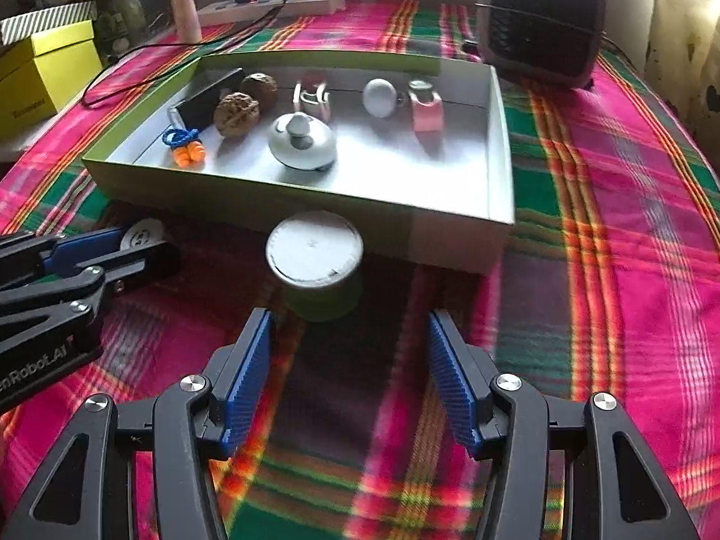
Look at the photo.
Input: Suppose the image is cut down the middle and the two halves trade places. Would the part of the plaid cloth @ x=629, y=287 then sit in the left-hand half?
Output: Yes
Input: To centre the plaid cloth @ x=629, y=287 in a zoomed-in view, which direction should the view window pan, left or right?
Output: Right
